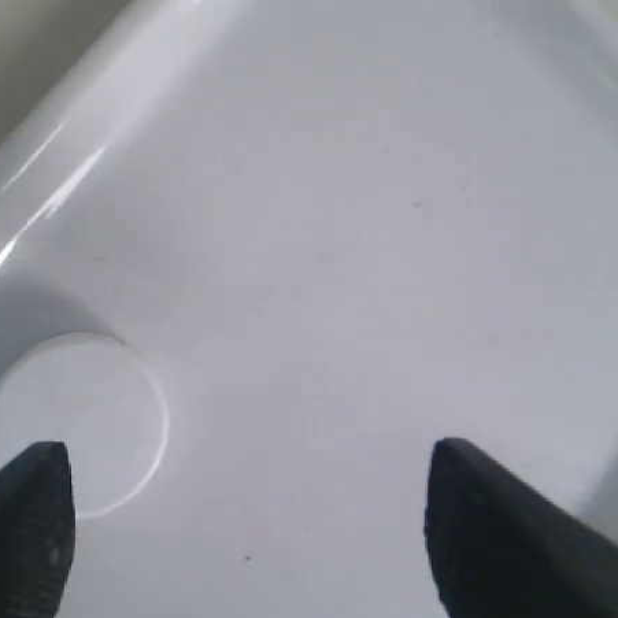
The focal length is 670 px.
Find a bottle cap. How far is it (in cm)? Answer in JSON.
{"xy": [76, 426], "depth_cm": 15.1}
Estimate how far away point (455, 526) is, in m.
0.106
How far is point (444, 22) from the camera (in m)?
0.178
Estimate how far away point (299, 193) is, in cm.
17.0
